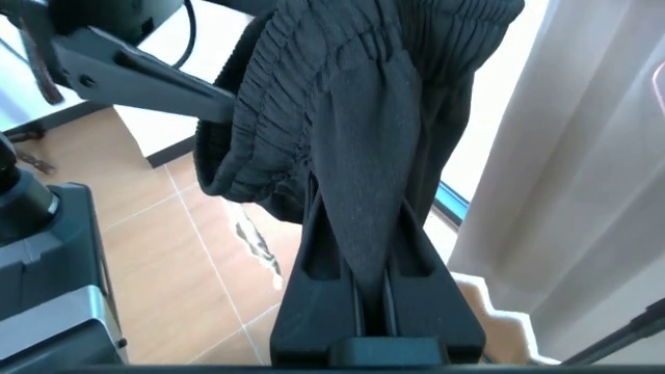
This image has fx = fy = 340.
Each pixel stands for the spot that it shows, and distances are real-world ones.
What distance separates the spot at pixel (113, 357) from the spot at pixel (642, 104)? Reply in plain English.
That's roughly 89.8 cm.
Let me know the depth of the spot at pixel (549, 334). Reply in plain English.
About 108.3 cm.
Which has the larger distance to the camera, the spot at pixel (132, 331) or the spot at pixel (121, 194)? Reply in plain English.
The spot at pixel (121, 194) is the more distant one.
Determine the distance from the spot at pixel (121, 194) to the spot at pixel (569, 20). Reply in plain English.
About 192.4 cm.
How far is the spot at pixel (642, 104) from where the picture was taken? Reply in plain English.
About 57.8 cm.
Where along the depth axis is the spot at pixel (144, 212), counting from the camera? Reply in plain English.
Close to 163.1 cm.
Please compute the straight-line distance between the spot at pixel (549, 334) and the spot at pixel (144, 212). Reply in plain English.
~175.8 cm
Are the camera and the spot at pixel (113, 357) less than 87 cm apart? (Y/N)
Y
